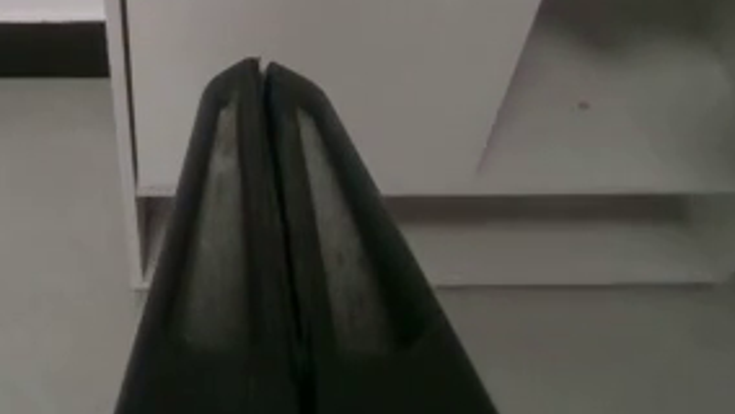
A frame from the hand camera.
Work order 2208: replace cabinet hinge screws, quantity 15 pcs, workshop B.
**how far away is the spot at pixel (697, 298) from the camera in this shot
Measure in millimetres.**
815

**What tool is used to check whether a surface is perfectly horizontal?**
A spirit level

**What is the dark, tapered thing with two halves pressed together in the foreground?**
A closed gripper

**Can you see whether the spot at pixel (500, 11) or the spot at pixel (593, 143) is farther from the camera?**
spot at pixel (593, 143)

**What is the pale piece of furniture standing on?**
The pale furniture is standing on a grey floor.

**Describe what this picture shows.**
A dark two-fingered gripper, closed, points toward a pale cabinet or shelf unit standing on a grey floor.

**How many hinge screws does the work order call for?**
15 pcs

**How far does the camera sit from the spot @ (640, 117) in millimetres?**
733

